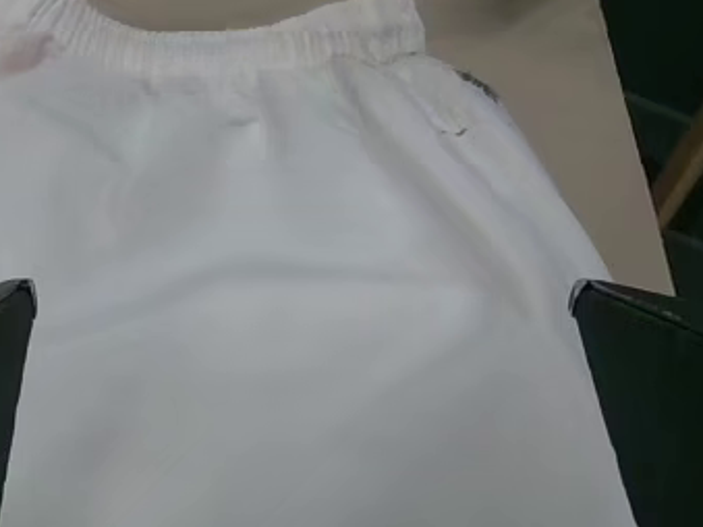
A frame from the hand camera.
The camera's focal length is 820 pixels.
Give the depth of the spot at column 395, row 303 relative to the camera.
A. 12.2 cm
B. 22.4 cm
B.
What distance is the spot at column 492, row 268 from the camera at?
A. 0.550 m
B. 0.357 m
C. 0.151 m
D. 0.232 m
D.
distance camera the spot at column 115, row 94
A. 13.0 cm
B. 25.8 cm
B.
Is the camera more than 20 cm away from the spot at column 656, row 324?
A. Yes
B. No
B.
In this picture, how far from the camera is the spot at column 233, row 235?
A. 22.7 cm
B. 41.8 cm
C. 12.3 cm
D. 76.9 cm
A.
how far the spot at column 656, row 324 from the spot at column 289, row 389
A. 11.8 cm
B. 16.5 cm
A.
